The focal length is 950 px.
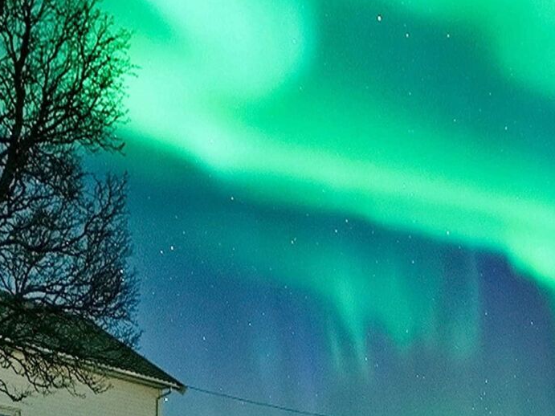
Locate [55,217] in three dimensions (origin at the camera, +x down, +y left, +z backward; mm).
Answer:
(166, 3895, -16613)

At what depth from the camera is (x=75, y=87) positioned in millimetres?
17000

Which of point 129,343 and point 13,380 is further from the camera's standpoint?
point 13,380

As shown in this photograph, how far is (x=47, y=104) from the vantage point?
657 inches

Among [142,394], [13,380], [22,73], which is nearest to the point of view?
[22,73]

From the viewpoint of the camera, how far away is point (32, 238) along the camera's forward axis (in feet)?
54.2

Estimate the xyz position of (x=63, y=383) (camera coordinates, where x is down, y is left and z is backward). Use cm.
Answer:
(357, 436, -1911)

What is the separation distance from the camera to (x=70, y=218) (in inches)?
669

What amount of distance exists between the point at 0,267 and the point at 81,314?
5.46ft

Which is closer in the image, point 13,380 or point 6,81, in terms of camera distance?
point 6,81

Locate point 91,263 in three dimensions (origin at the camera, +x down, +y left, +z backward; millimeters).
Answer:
(1017, 3385, -17193)

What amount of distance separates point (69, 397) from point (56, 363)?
9425mm

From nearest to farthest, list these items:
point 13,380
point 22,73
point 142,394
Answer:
1. point 22,73
2. point 13,380
3. point 142,394

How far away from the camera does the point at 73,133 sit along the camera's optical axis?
16.9m

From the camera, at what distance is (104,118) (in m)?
17.2

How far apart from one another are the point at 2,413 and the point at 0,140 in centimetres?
1091

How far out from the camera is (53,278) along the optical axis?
1712cm

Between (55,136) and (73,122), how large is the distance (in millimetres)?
394

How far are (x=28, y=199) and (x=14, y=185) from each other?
0.34 meters

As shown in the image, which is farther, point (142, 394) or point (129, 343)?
point (142, 394)

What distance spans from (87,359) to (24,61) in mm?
6356

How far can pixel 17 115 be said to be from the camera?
1644 centimetres

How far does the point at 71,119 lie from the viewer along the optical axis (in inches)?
663
